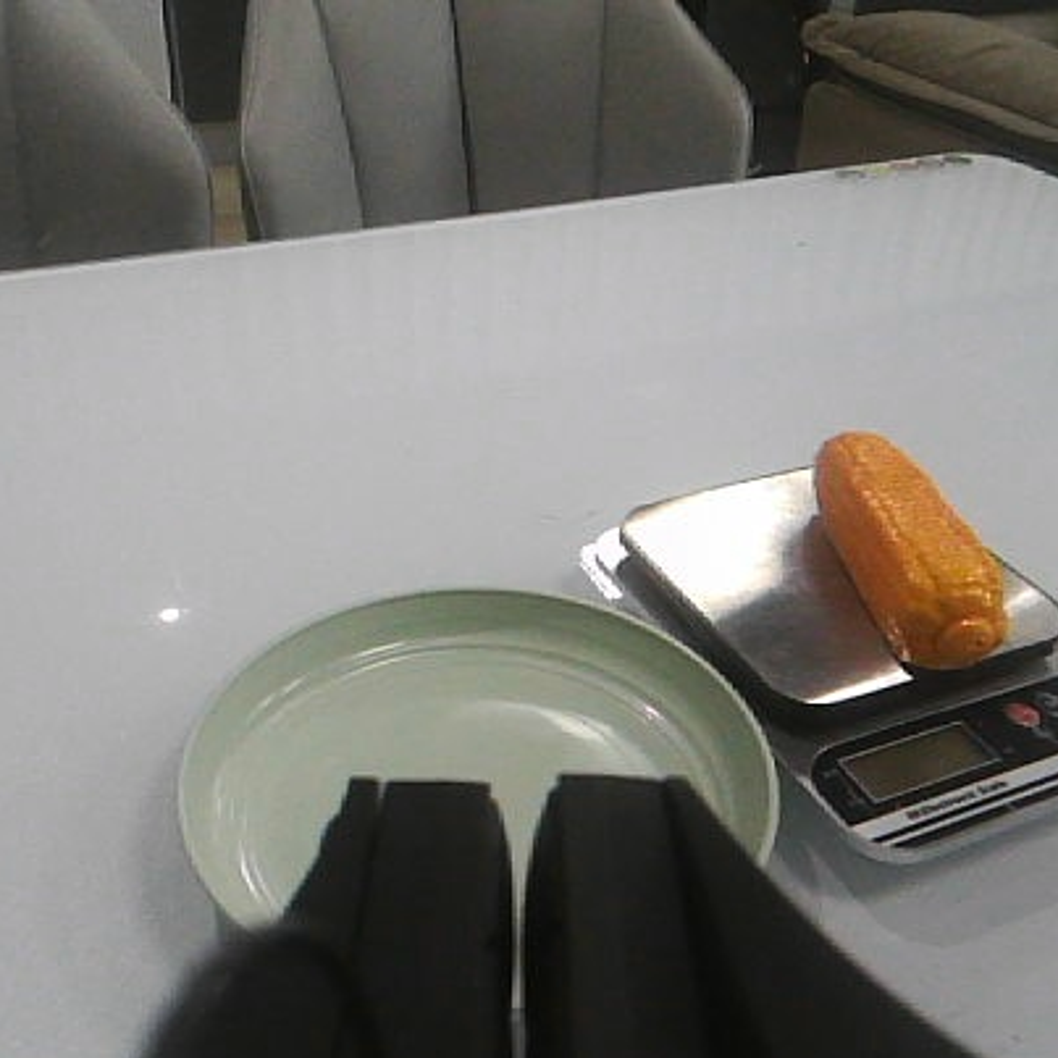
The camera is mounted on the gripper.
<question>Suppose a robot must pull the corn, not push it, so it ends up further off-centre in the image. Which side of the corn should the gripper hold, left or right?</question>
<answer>right</answer>
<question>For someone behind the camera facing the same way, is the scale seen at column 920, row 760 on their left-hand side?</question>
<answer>no</answer>
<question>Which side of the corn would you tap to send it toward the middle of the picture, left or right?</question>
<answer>right</answer>
